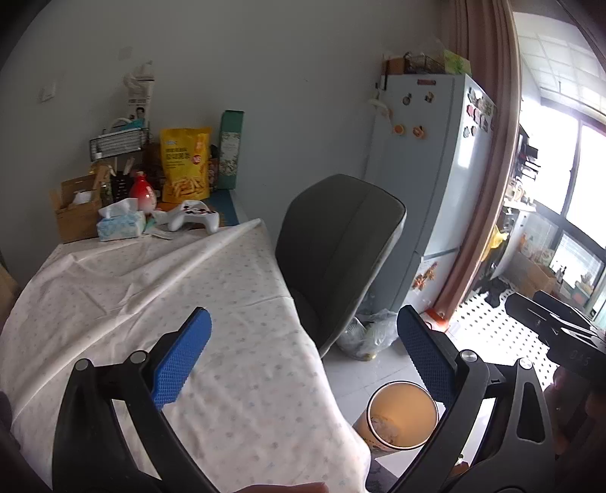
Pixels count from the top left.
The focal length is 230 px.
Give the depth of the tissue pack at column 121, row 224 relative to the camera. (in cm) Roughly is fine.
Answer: ~49 cm
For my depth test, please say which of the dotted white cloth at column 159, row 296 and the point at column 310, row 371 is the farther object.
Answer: the dotted white cloth at column 159, row 296
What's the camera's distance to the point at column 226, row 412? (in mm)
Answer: ~223 mm
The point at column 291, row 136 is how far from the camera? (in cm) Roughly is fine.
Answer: ~104 cm
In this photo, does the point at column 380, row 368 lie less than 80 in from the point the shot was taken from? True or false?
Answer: true
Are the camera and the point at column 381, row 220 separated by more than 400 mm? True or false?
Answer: true
